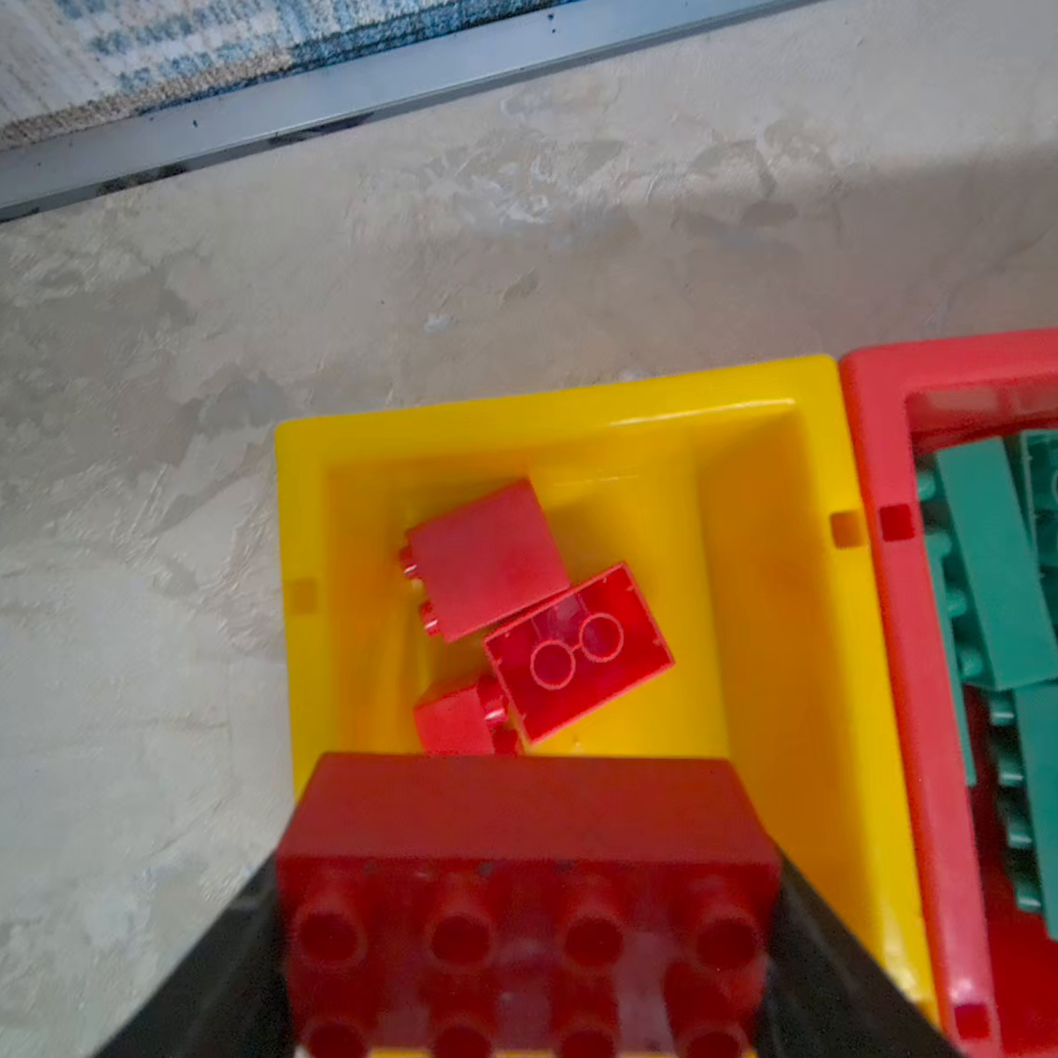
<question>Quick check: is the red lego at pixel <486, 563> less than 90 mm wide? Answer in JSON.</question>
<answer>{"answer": true}</answer>
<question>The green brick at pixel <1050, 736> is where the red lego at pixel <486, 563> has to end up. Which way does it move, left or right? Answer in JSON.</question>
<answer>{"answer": "right"}</answer>
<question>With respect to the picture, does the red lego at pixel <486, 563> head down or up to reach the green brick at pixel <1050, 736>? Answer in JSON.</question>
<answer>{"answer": "down"}</answer>
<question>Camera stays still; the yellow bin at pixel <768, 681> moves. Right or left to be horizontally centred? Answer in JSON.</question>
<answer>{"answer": "left"}</answer>
